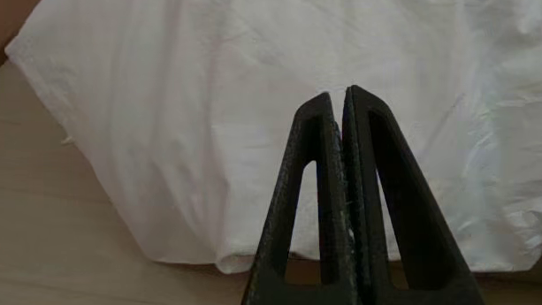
What's the straight distance from the surface at (50, 273) over to the surface at (501, 247)? A rough figure will do. Reply in plain English. Answer: The Euclidean distance from the surface at (50, 273) to the surface at (501, 247) measures 72 centimeters.
What's the camera's distance to the surface at (501, 247)? A rough figure will do. Reply in plain English. Answer: The camera depth at the surface at (501, 247) is 61 centimeters.
What's the distance to the surface at (28, 283) from the camera position? A rough figure will do. Reply in plain English. Answer: Looking through the camera, the surface at (28, 283) is about 96 centimeters away.
